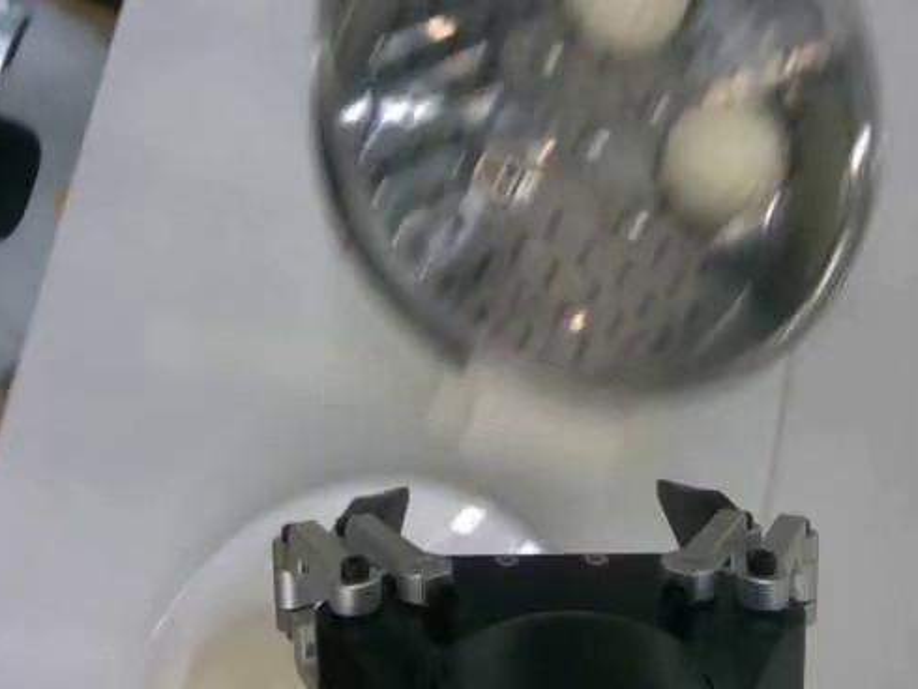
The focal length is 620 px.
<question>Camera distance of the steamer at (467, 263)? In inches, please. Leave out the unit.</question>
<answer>13.1</answer>
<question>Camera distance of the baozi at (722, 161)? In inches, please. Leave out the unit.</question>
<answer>13.9</answer>
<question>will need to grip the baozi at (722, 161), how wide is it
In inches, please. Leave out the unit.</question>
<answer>3.0</answer>
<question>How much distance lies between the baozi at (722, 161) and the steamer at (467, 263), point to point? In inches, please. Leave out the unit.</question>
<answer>6.2</answer>
